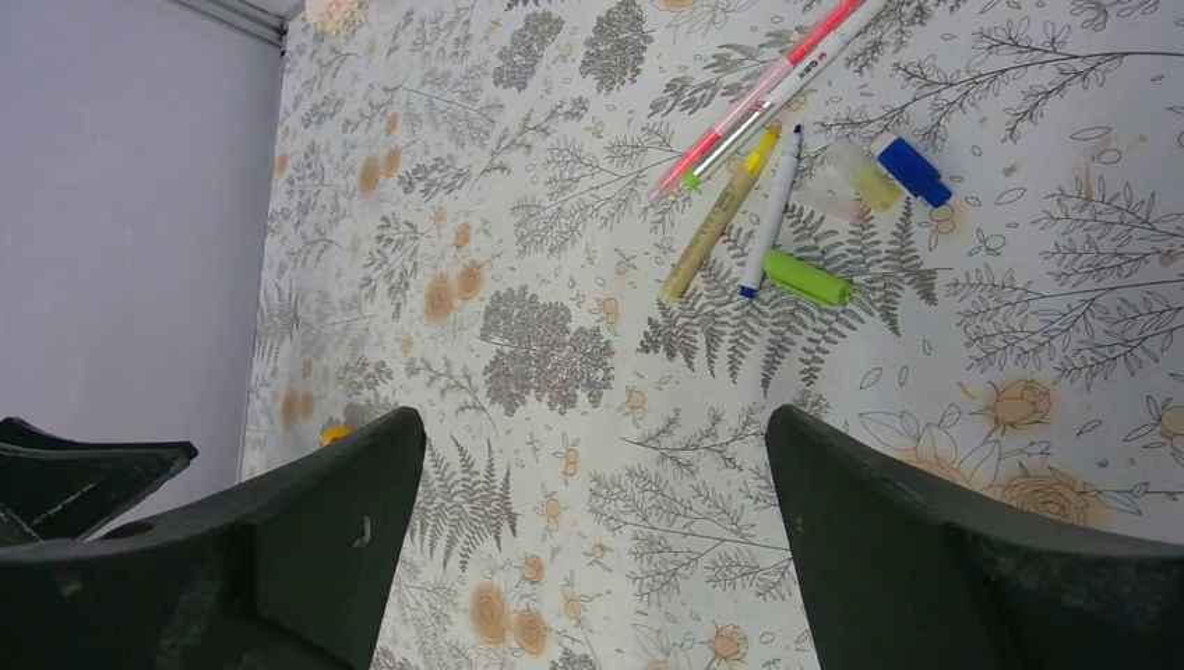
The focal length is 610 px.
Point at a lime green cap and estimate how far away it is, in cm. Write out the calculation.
Position in the image: (806, 277)
Edges: (764, 260), (846, 299)
Apparent span = √((846 − 764)² + (299 − 260)²) = 91 px
Physical span ≈ 4.4 cm
Depth = focal length × physical span / apparent span = 610 × 4.4 / 91 = 29.5 cm
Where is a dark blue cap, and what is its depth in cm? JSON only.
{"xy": [913, 172], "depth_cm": 25.2}
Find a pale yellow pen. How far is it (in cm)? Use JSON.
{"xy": [715, 217], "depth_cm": 31.4}
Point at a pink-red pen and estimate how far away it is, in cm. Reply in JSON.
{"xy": [763, 87], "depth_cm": 30.4}
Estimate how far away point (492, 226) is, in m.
0.45
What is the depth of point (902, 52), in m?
0.27
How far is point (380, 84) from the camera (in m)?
0.58
